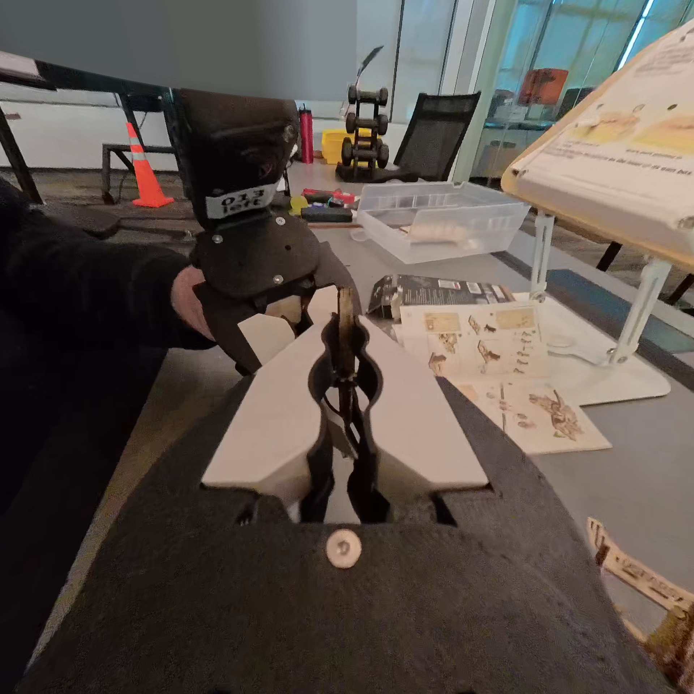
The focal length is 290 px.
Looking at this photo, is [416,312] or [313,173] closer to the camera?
[416,312]

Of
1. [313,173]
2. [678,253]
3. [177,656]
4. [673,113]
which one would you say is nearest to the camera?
[177,656]

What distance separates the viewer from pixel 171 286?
237mm

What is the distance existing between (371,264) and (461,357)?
30.2cm

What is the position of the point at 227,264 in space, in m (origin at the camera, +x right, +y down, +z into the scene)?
(-0.069, -0.048, 0.168)

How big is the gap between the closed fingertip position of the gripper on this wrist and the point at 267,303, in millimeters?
61

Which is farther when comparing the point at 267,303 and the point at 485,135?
the point at 485,135

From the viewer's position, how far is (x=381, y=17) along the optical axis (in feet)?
12.308

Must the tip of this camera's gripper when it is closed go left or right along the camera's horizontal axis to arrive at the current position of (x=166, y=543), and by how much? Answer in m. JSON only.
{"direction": "left", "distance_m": 0.034}

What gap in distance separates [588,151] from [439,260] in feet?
0.936

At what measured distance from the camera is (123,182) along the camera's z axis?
3459 millimetres

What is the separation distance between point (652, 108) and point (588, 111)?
0.074 m

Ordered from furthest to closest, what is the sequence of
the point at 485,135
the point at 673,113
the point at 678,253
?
the point at 485,135, the point at 673,113, the point at 678,253

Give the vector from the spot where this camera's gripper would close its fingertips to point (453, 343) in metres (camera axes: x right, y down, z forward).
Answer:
(0.117, 0.011, 0.168)

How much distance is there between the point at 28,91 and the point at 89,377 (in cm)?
532.0

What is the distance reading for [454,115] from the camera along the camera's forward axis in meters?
1.436

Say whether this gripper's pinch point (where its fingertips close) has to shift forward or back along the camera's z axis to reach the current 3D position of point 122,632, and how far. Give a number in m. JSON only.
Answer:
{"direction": "back", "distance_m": 0.112}

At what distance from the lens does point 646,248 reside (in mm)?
233

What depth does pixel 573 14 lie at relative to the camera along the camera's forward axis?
3786mm

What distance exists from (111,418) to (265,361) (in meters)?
0.202

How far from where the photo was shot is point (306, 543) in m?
0.050

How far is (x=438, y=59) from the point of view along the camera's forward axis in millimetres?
4104

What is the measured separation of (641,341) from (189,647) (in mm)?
556

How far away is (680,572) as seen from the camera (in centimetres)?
19.0

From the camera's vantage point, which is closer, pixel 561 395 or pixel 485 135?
pixel 561 395

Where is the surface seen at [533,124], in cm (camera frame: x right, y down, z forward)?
(278.3, -331.6, 434.0)

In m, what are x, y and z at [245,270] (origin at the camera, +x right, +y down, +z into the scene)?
(-0.059, -0.044, 0.170)
